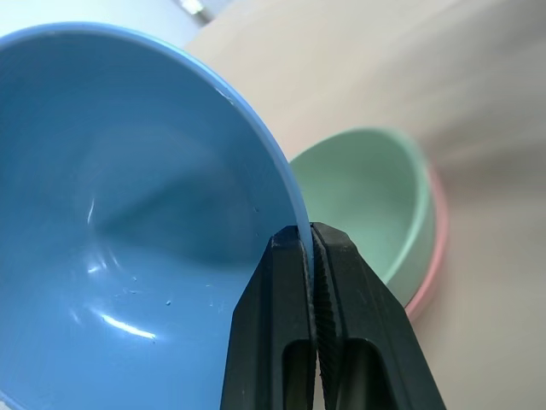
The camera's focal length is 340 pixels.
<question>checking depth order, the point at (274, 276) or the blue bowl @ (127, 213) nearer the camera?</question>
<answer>point at (274, 276)</answer>
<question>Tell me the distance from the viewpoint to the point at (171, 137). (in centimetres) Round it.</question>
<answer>12</answer>
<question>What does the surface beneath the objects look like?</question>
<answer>It is a plain, pale beige surface with soft shadows across it.</answer>
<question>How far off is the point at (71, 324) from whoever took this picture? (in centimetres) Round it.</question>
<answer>14</answer>
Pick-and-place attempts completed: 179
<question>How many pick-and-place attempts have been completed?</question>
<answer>179 pick-and-place attempts have been completed.</answer>
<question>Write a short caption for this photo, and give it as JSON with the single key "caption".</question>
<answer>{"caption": "A black gripper pinches the rim of a blue bowl, with green and pink bowls stacked behind it"}</answer>
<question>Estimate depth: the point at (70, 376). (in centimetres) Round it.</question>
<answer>14</answer>
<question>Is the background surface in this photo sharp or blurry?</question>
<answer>The background surface is blurry.</answer>
